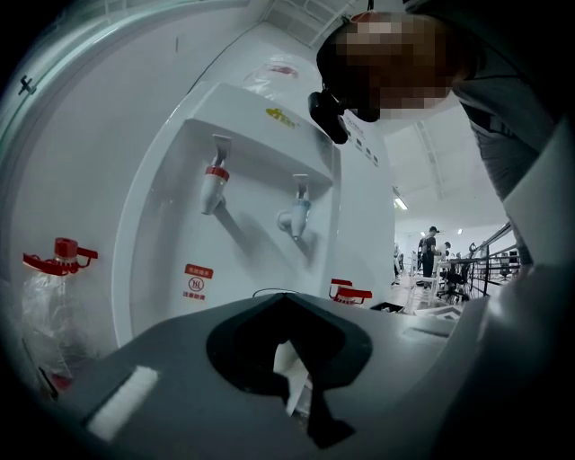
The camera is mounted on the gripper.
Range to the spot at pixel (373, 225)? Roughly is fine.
The spot at pixel (373, 225) sits about 0.80 metres away.
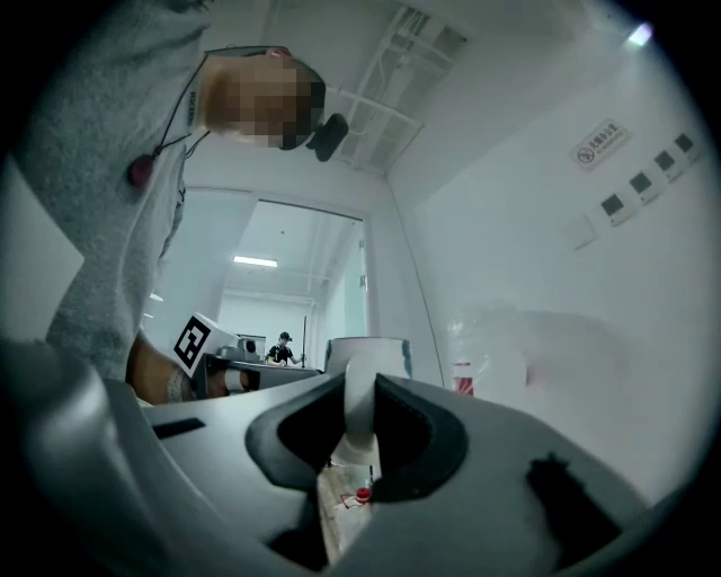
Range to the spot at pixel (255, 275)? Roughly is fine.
The spot at pixel (255, 275) sits about 3.75 metres away.
